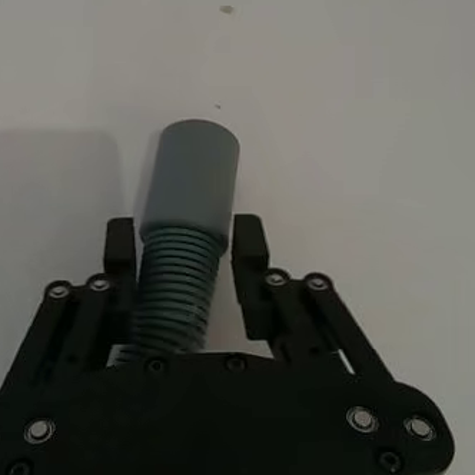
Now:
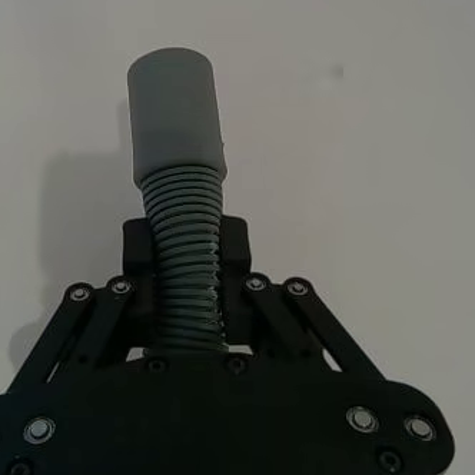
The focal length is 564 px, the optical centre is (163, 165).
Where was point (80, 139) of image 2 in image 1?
out of view
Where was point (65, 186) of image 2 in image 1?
out of view
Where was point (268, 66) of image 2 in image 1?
[144, 34]
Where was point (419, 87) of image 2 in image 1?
[312, 5]
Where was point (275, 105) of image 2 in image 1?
[167, 77]
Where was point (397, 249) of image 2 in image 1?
[348, 196]
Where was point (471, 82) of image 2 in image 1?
out of view
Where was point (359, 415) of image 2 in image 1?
on the gripper
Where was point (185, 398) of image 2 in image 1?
on the gripper
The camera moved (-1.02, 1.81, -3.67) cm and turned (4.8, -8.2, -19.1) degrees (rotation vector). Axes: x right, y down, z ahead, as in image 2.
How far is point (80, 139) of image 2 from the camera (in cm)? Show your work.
Match in image 1: out of view, so can't triangulate
Depth by eye ≈ 23.2 cm
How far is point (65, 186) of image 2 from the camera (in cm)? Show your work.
Match in image 1: out of view, so can't triangulate
Depth by eye ≈ 22.0 cm
